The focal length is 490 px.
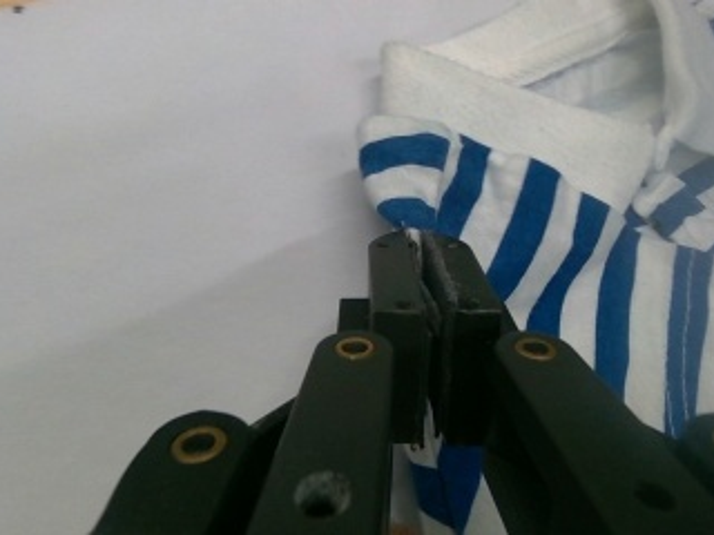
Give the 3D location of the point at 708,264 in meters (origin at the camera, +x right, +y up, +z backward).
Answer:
(0.095, 0.001, -0.128)

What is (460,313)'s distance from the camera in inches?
3.00

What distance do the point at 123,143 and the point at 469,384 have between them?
0.364 ft

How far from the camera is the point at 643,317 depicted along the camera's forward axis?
113 millimetres

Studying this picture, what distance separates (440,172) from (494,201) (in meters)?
0.015

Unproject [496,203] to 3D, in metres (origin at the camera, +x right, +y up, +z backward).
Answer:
(0.034, 0.015, -0.116)

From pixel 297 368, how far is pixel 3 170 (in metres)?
0.090

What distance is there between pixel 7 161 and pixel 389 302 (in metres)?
0.110

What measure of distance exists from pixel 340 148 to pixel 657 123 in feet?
0.350

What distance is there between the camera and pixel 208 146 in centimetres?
13.6

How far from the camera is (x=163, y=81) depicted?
0.143 metres

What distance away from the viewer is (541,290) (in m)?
0.112

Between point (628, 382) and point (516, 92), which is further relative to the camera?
point (516, 92)

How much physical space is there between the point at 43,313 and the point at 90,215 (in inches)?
1.05

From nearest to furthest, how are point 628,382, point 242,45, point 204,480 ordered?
1. point 204,480
2. point 628,382
3. point 242,45

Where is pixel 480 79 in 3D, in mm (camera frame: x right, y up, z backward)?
(33, 51, -130)

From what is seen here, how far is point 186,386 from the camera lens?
10.7cm

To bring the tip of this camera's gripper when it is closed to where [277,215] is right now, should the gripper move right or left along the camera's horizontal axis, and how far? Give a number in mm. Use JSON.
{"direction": "left", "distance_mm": 33}

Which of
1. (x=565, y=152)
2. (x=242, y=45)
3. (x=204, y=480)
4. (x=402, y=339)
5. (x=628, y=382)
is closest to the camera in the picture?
(x=204, y=480)

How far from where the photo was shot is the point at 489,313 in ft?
0.250

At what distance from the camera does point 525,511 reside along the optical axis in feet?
0.207

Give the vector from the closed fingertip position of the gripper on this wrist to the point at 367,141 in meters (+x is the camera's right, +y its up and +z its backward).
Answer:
(-0.010, 0.032, -0.004)

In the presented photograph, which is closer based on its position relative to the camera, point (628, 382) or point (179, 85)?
point (628, 382)

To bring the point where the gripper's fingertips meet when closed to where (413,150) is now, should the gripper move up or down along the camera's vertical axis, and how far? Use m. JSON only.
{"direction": "up", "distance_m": 0.030}

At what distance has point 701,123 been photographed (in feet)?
0.477

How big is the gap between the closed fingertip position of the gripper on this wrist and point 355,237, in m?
0.024

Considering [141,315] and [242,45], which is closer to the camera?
[141,315]
